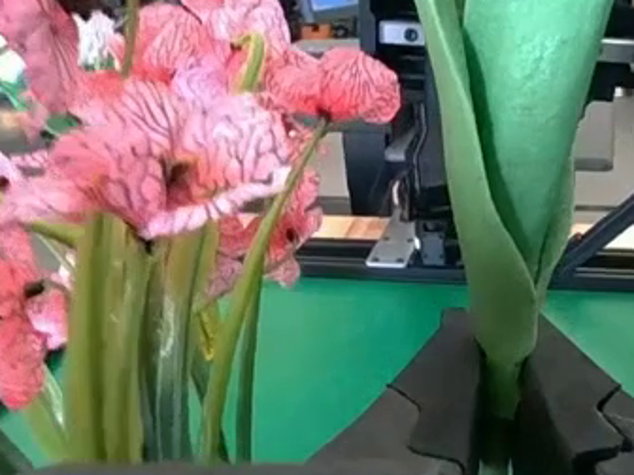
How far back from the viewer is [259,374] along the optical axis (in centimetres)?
60.8

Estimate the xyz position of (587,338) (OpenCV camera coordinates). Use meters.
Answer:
(0.269, 0.101, 0.573)

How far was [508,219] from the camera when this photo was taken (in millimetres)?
82

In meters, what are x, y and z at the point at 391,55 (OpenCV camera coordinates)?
(0.035, -0.084, 0.278)

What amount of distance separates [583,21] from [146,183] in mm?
59

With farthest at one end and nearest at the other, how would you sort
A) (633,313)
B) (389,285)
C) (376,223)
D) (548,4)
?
(376,223), (389,285), (633,313), (548,4)

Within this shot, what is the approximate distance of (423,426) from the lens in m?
0.06

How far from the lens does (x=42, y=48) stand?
0.08 m

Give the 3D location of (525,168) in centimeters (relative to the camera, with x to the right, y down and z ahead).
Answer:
(2.8, -0.9, 7.9)

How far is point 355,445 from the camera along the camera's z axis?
62 mm

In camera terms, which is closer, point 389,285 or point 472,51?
point 472,51

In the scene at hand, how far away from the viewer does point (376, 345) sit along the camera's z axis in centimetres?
62.1

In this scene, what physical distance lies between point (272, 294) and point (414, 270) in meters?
0.17

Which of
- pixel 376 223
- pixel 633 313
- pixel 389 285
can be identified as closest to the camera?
pixel 633 313

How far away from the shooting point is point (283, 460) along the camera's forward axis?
0.50 m

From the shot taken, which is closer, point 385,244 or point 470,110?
point 470,110

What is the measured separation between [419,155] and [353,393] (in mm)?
253

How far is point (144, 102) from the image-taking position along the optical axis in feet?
0.28

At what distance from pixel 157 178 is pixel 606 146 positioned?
2.976ft

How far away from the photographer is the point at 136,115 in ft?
0.28

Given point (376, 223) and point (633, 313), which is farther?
point (376, 223)

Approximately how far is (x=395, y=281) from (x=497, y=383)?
65.0 centimetres

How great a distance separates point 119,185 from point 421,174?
22.79 inches
